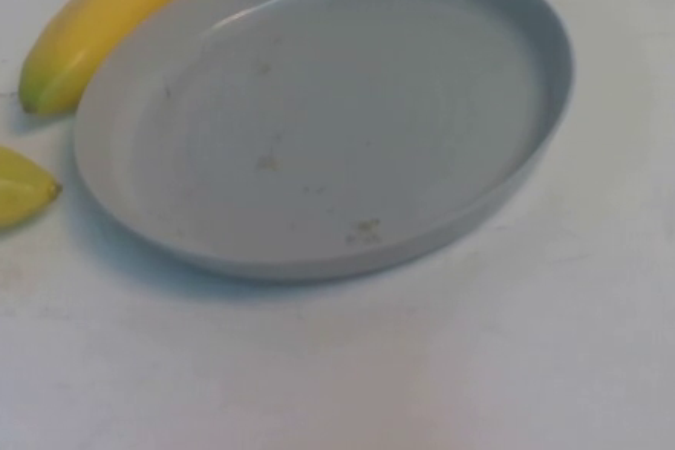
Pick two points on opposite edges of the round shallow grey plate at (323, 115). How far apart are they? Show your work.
True size ≈ 18.8 cm
Edges: (77, 160), (572, 67)
Apparent size = √((572 − 77)² + (160 − 67)²) = 504 px
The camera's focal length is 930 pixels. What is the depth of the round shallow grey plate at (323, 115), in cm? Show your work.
Distance from the camera = focal length × true size / apparent size = 930 × 18.8 / 504 = 34.7 cm
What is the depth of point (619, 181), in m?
0.32
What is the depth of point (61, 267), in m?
0.32
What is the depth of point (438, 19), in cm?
39.9
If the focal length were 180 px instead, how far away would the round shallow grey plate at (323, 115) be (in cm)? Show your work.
Distance from the camera = focal length × true size / apparent size = 180 × 18.8 / 504 = 6.7 cm
